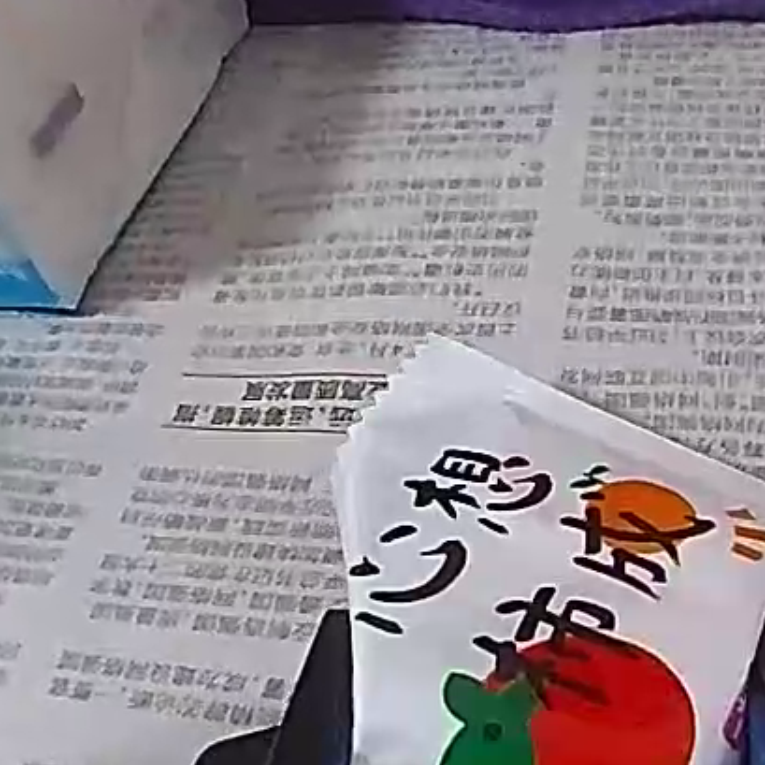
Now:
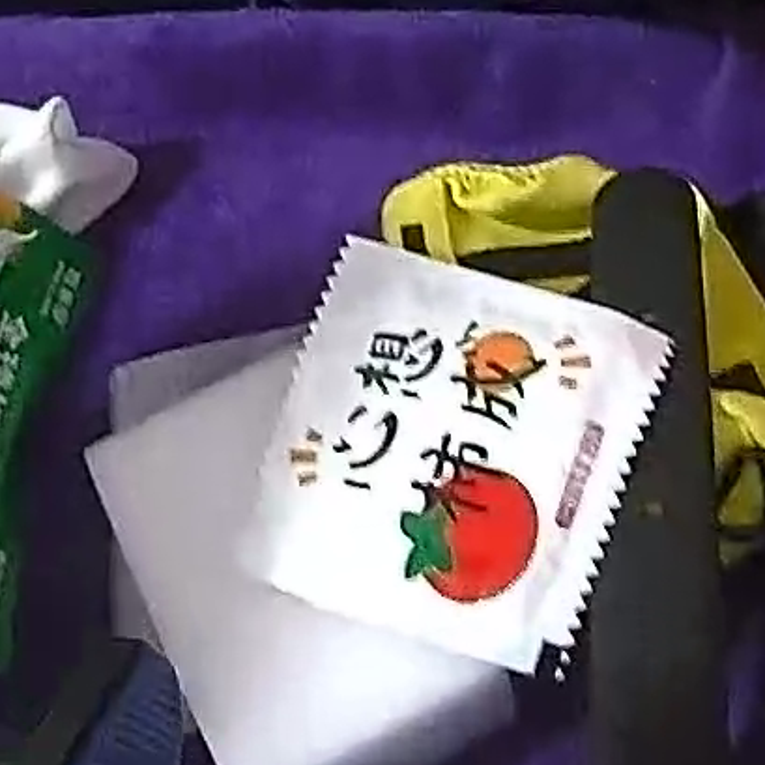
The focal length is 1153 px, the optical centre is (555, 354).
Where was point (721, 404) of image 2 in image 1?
out of view
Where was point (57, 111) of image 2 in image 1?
out of view
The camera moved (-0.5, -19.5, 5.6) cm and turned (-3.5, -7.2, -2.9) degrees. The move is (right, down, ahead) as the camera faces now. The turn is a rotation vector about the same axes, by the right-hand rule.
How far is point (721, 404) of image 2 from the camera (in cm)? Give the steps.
Match in image 1: out of view, so can't triangulate
Estimated depth ≈ 20.0 cm
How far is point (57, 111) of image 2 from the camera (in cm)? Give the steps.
Match in image 1: out of view, so can't triangulate
Estimated depth ≈ 29.3 cm
